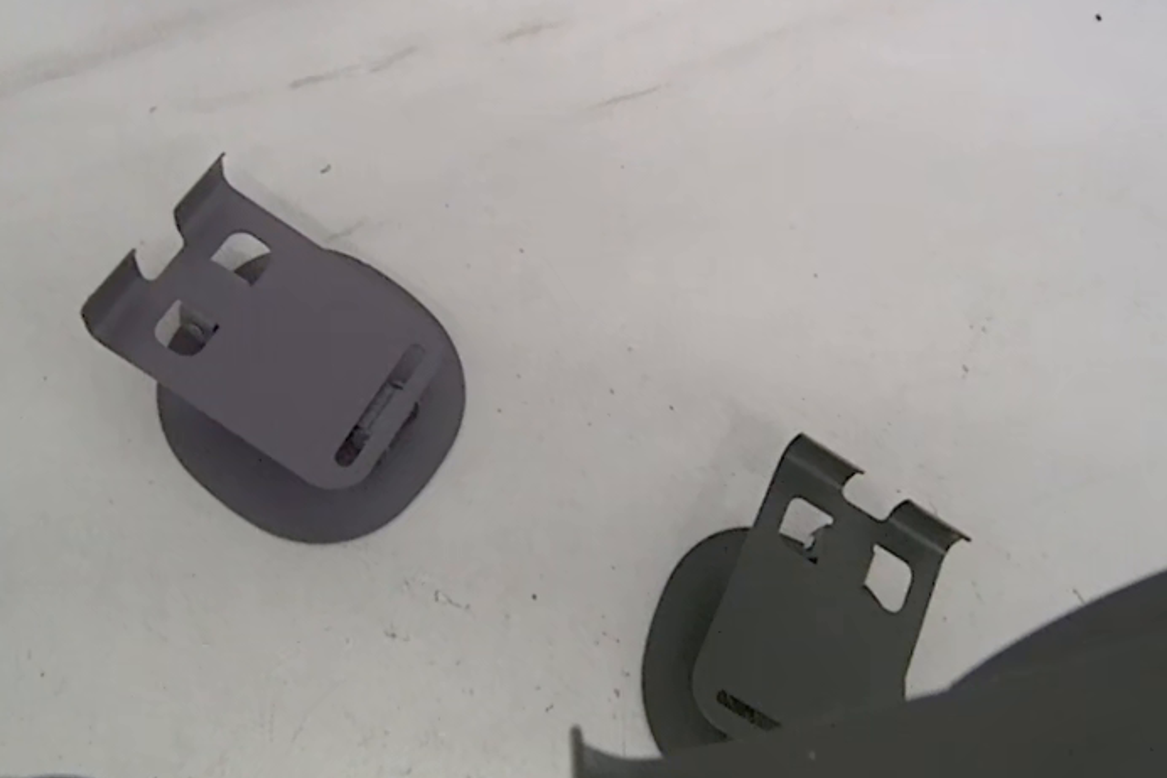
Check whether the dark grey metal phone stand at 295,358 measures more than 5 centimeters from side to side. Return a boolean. True
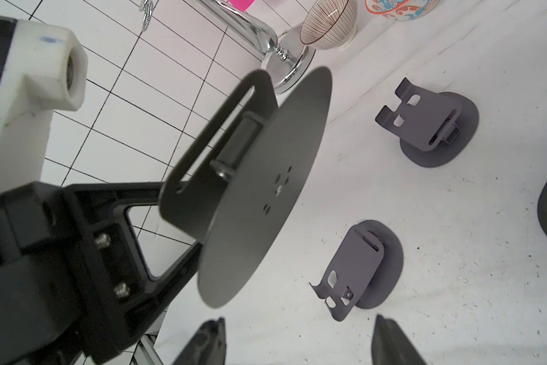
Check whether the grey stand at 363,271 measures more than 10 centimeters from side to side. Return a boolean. False
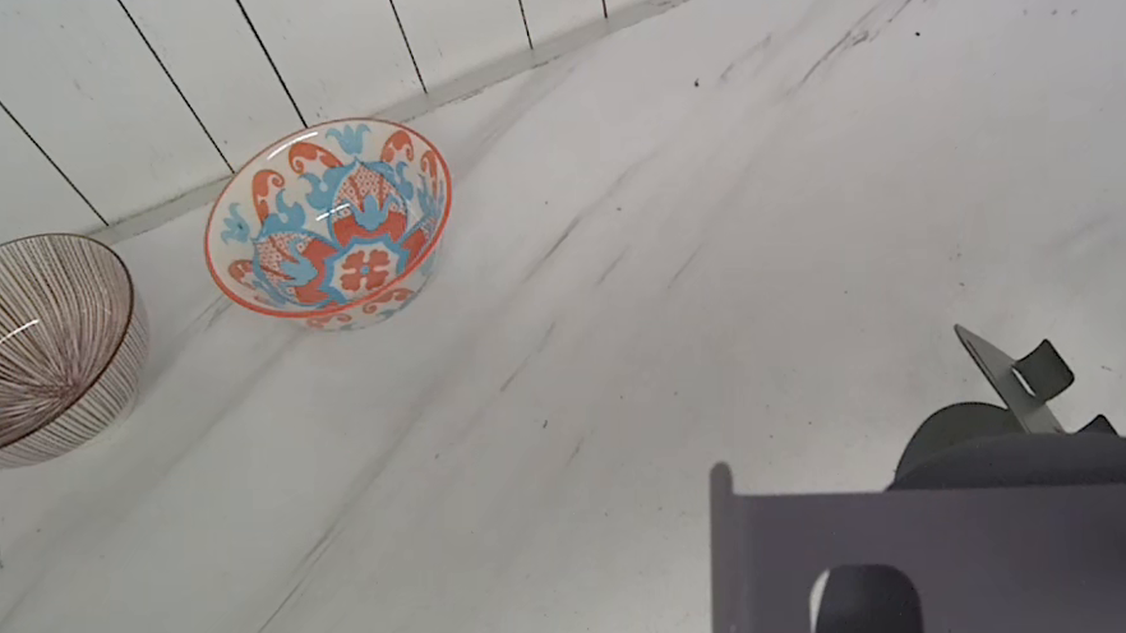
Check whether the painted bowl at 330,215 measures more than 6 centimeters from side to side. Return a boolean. True
